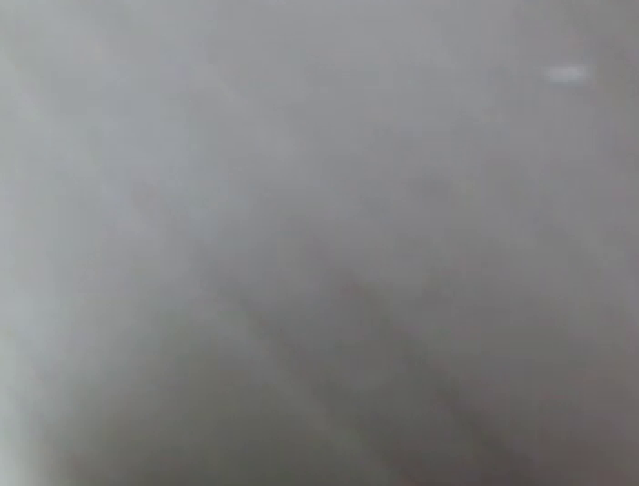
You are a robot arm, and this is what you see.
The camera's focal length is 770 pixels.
Estimate the real-world distance between the spot at pixel <255, 303> and the spot at pixel <397, 48>. Report lengths in cm. Round it. -> roughly 3cm
Report the depth value at the spot at pixel <592, 290>. Report lengths in cm. Round it. -> roughly 8cm
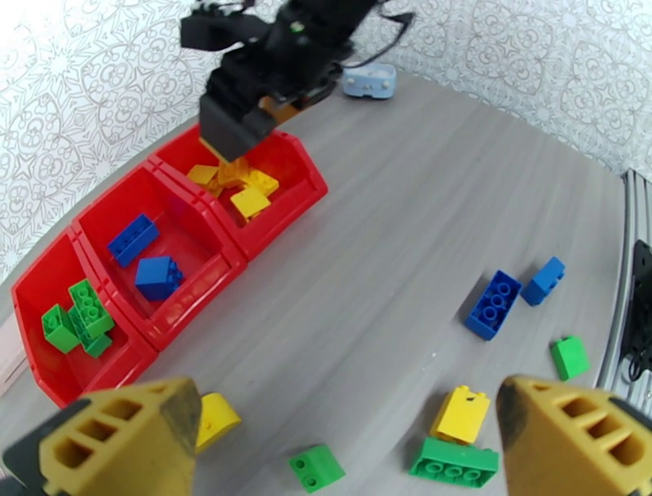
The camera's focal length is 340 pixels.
Estimate the real-world distance between the spot at pixel <378, 166> and the spot at pixel <297, 480>. Report lengths in cm. Round it. -> roughly 37cm
Report the depth value at the spot at pixel <378, 166>. Report lengths in cm. Round it. -> roughly 44cm
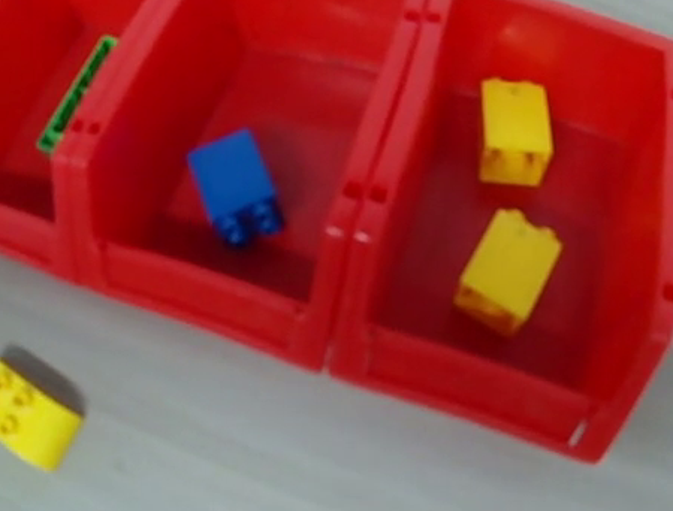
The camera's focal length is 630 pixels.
Estimate the real-world distance between the spot at pixel <287, 97> and the spot at pixel <437, 357>. Report lengths in cm. Round it. -> roughly 17cm
Report the depth value at the spot at pixel <437, 357>. Report lengths in cm. Round it. -> roughly 23cm
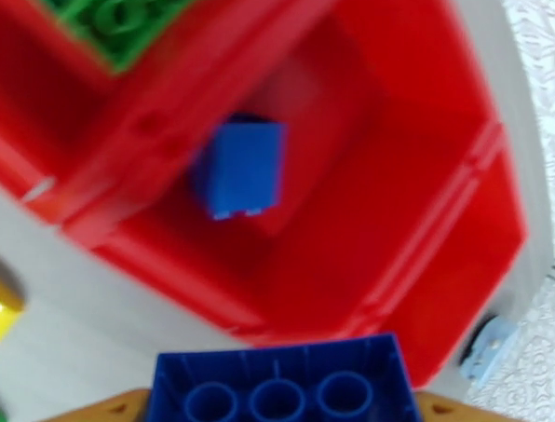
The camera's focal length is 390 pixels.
Estimate the real-world distance between the spot at pixel <423, 17> and the spot at pixel <146, 298>. Report lengths in cm. Round it. -> roughly 20cm
Report the depth value at the spot at pixel <212, 198>. Report lengths in cm. Round it. -> roughly 16cm
